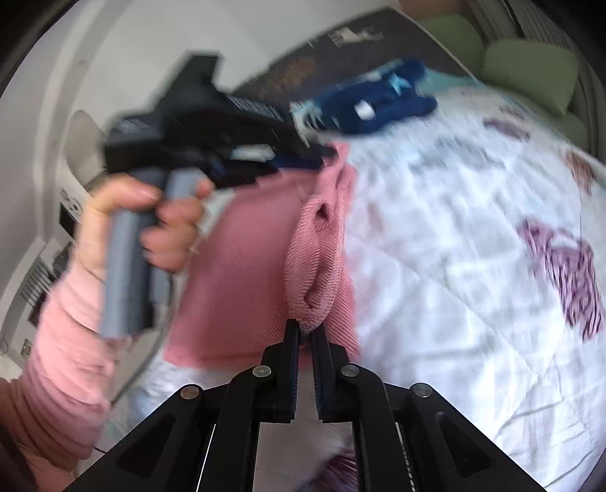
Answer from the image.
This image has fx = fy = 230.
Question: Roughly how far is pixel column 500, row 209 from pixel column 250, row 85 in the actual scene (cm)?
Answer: approximately 141.2 cm

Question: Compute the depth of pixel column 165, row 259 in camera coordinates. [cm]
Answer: approximately 11.6 cm

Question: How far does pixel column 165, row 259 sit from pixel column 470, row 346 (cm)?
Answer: approximately 17.1 cm

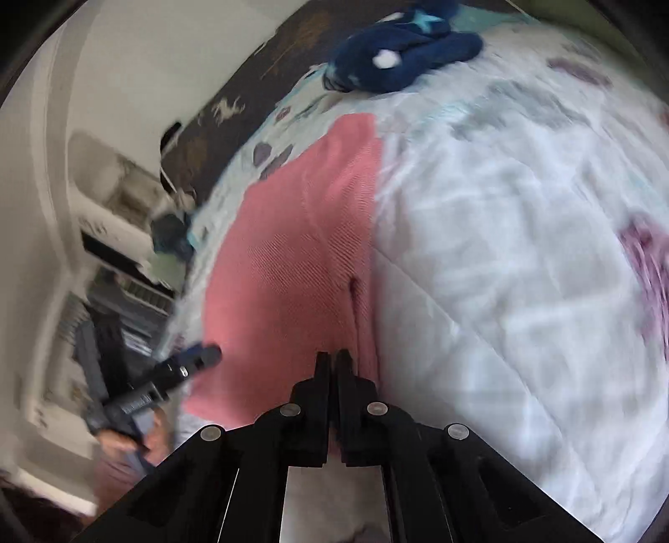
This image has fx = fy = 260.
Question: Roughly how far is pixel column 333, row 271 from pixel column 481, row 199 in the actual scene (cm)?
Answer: approximately 8.5 cm

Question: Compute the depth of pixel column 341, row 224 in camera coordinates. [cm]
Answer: approximately 14.3 cm

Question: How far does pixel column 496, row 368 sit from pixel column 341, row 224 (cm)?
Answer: approximately 10.8 cm

